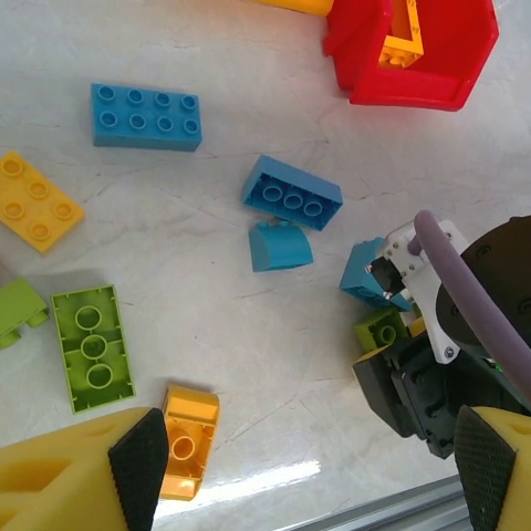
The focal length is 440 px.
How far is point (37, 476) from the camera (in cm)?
6.9
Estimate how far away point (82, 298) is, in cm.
23.4
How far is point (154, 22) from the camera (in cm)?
29.3
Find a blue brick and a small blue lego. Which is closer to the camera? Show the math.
Blue brick: at (133, 116), depth ≈ 25.5 cm
Small blue lego: at (278, 246), depth ≈ 28.5 cm
Compare the depths: 25.5 < 28.5
Closer: blue brick
